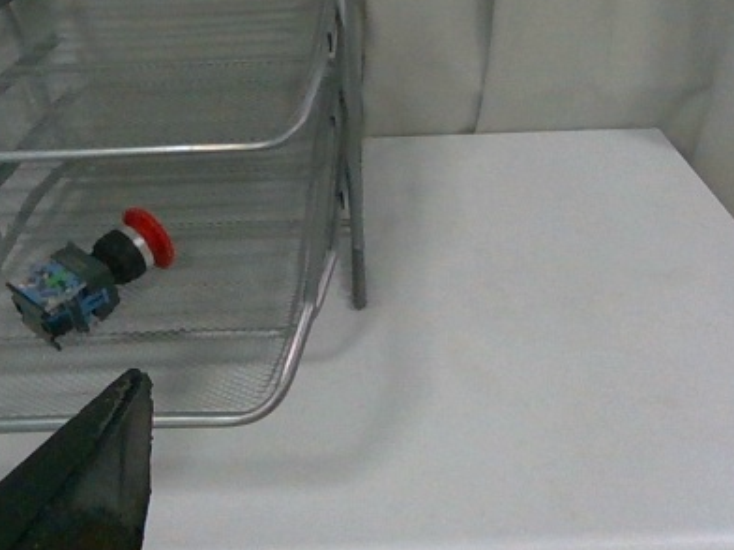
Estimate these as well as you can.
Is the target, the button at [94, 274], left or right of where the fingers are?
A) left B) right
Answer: A)
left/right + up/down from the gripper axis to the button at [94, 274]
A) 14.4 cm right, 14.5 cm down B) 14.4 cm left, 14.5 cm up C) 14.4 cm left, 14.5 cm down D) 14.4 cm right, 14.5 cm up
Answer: C)
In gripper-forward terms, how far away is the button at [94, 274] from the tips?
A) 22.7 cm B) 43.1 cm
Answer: A)
